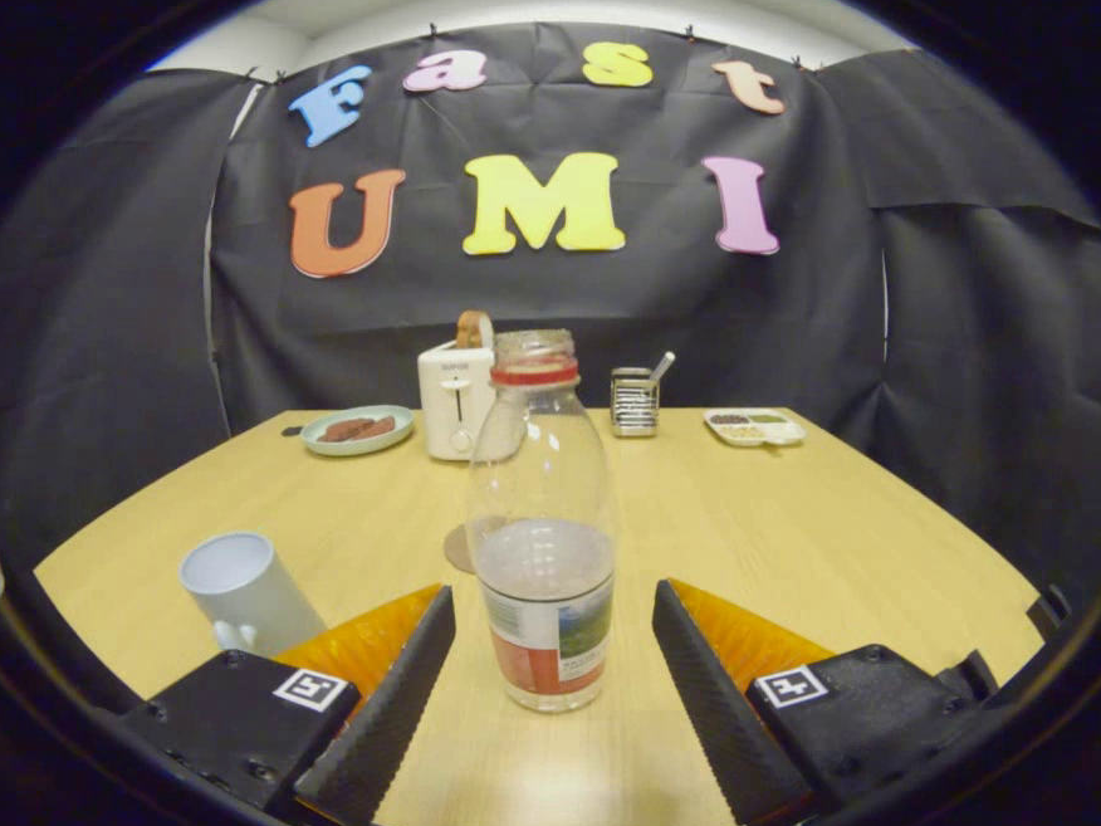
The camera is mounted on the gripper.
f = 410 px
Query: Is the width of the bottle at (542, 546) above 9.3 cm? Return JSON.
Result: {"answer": false}
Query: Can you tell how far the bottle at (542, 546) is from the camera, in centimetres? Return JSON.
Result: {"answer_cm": 15.3}
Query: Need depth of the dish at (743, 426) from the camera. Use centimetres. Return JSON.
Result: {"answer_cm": 59.3}
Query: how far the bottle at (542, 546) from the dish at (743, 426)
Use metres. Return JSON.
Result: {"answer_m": 0.537}
